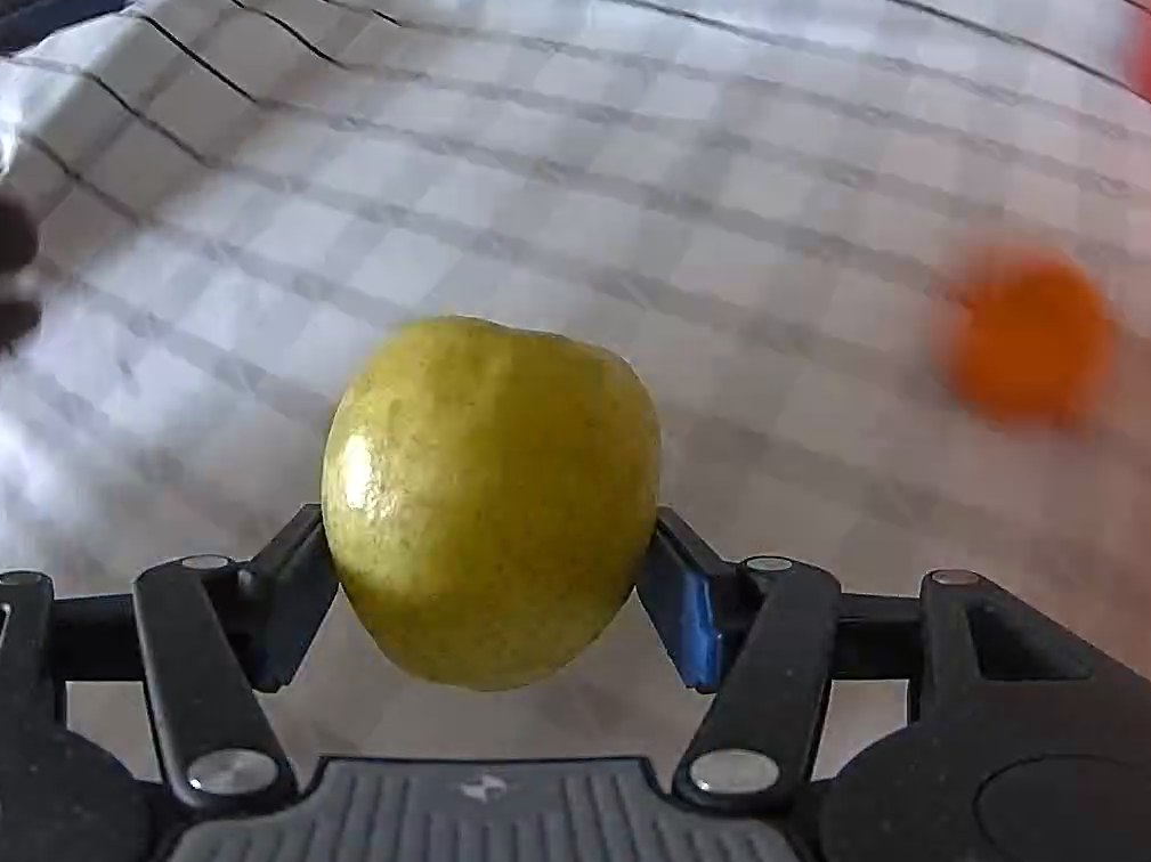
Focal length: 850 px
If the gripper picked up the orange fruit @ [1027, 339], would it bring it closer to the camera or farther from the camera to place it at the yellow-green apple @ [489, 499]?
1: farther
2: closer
2
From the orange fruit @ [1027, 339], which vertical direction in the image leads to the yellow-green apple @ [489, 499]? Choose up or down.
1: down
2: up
1
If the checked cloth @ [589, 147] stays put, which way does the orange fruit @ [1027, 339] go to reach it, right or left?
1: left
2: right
1
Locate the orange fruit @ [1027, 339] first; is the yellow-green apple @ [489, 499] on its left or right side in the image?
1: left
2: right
1
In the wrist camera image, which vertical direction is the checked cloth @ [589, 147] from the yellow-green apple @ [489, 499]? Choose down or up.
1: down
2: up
2
